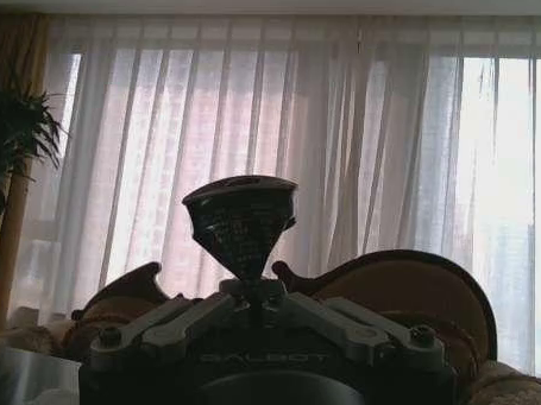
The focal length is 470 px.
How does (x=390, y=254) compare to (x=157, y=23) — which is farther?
(x=157, y=23)

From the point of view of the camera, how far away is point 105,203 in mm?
2709

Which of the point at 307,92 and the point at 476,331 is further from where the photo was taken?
the point at 307,92

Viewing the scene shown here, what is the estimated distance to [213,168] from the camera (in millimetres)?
2642

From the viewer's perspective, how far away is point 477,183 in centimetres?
245.6

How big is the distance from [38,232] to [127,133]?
824 millimetres

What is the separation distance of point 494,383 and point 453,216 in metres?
1.13

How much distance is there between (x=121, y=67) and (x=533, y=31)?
7.592 feet

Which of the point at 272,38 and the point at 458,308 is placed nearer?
the point at 458,308

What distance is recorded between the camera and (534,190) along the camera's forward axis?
7.903ft

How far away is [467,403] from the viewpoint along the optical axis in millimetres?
1434

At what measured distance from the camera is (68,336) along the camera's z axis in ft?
5.68

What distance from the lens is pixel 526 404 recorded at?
124.5cm

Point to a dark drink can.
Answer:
[241,220]

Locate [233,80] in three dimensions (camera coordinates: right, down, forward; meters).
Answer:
(-0.217, -0.717, 2.684)

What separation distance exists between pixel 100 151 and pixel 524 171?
2330 millimetres

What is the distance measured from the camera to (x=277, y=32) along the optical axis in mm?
2679

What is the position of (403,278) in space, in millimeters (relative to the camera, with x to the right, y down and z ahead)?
(493, 283, 1807)
